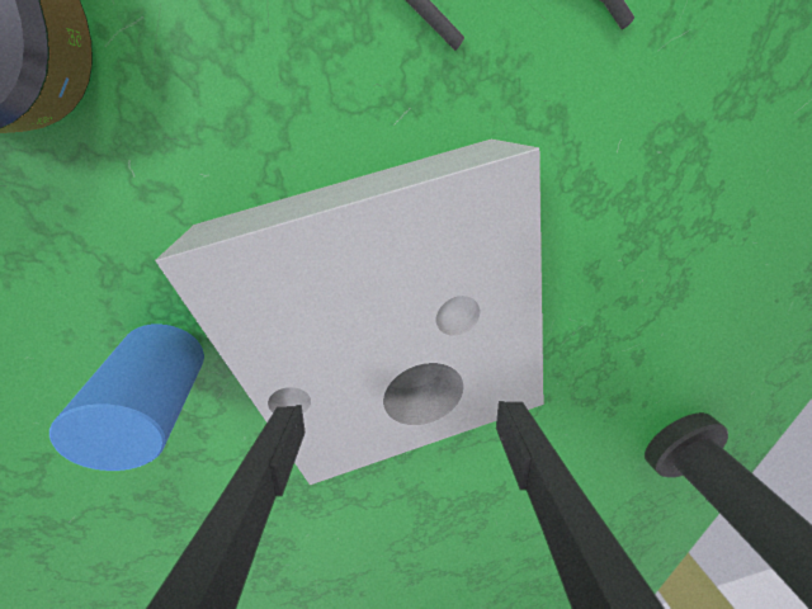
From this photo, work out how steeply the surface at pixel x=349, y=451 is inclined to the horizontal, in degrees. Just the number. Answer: 0
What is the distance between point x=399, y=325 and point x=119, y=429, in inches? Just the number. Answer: 5
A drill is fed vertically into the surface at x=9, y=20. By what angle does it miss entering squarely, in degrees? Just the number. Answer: 0
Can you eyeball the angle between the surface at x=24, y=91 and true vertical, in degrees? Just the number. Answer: 45
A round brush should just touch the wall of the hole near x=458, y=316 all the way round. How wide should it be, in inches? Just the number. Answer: 1
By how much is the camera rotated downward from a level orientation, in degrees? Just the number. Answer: 58
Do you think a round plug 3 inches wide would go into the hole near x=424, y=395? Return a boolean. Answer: false
